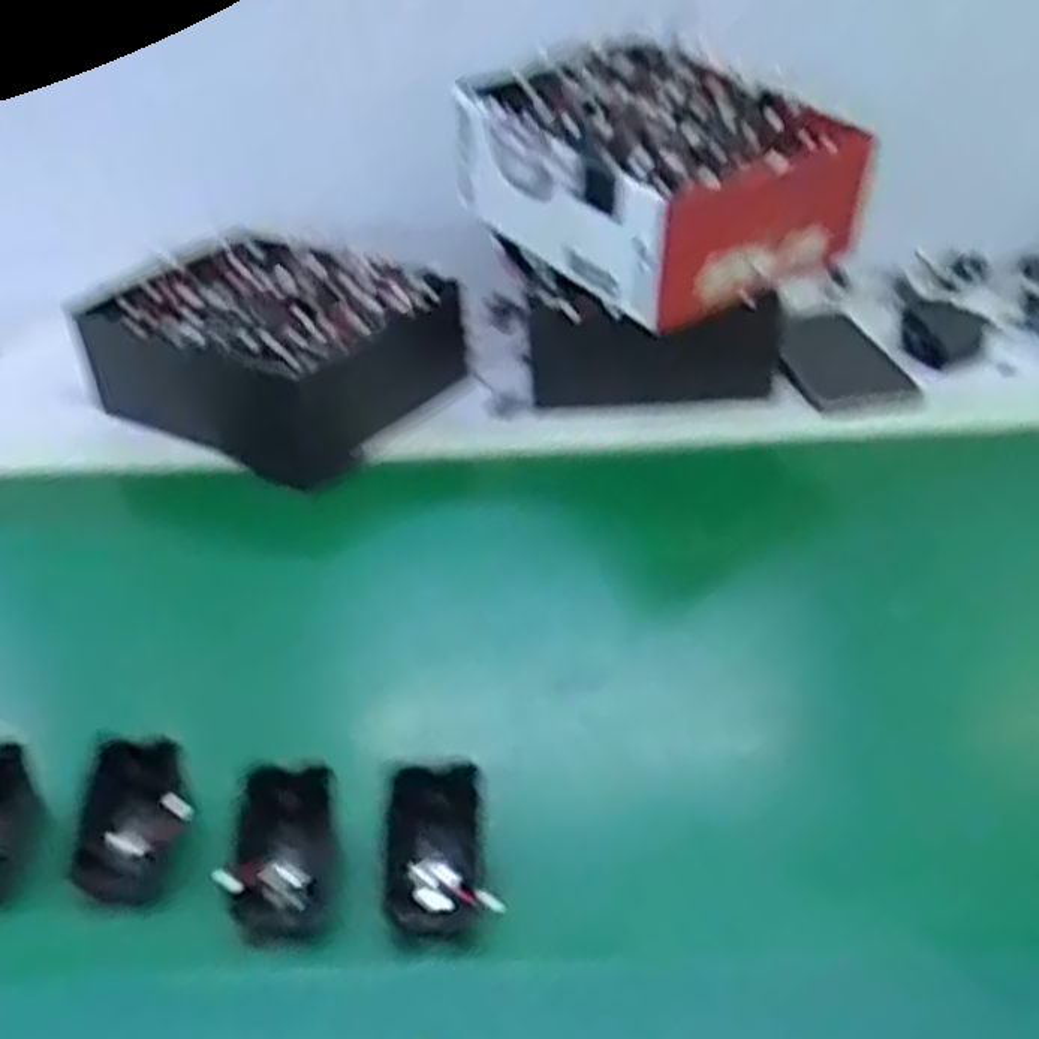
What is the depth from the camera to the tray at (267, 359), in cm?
81.9
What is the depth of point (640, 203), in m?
0.733
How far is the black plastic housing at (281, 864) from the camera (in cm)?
48.2
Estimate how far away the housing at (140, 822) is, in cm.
50.1
